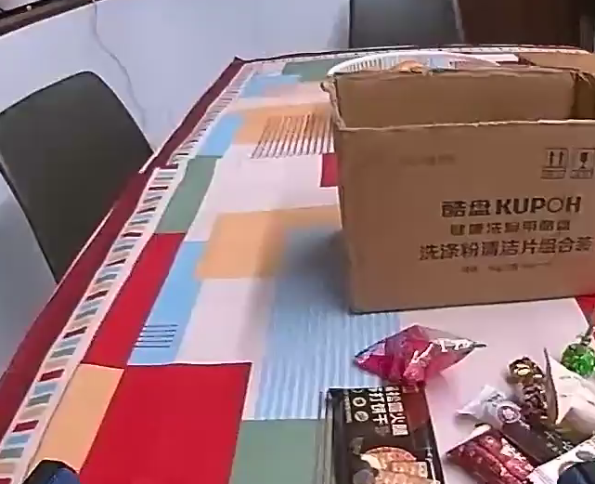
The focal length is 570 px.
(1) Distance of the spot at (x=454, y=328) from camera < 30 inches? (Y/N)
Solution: Y
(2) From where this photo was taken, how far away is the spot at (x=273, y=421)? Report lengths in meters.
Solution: about 0.351 meters
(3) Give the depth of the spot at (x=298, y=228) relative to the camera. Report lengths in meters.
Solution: about 0.568 meters
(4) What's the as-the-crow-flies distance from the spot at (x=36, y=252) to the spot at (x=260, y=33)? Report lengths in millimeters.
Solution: about 1270 millimeters
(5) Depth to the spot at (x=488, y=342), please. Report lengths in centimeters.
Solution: about 38.6 centimeters
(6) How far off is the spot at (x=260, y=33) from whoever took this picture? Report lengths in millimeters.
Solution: about 2126 millimeters
